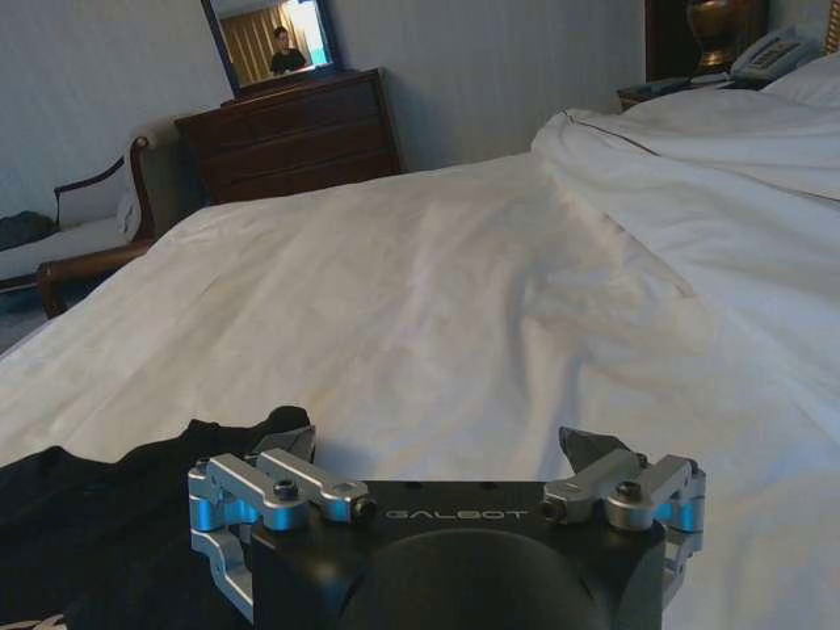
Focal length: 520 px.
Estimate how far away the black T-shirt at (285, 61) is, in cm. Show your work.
Actual span ≈ 20.8 cm
Edges: (270, 66), (302, 56)
Span in pixels = √((302 − 270)² + (66 − 56)²) = 34 px
Depth = focal length × actual span / span in pixels = 520 × 20.8 / 34 = 318.1 cm
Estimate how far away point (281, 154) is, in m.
2.88
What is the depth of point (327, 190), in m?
1.46
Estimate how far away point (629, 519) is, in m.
0.13
